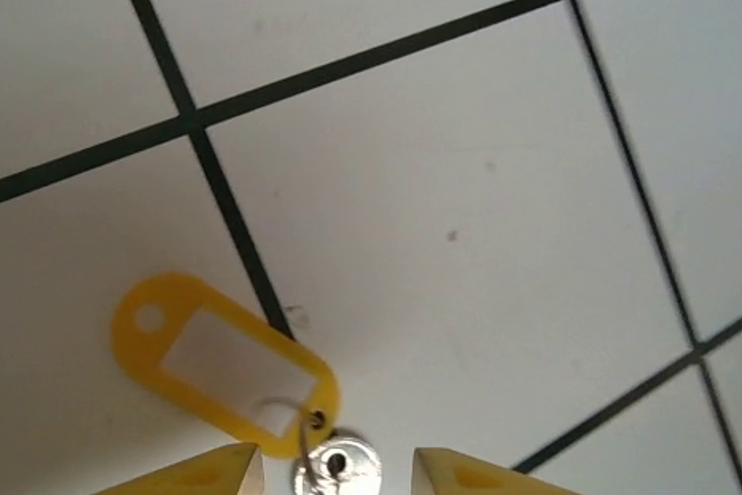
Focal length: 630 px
With left and right reversed by mistake, which of the small key near (346,487) or the yellow plastic tag near (220,362) would be picked as 'the one on the right'?
Answer:
the yellow plastic tag
If a tape measure were stretched from the small key near (346,487) to the yellow plastic tag near (220,362), which way would it unroll in the image, right or left?
Answer:
left
In OpenGL-style texture coordinates with v = 0 at the bottom of the image, which has the greater v, the small key near (346,487) or the yellow plastic tag near (220,362)?
Answer:
the yellow plastic tag
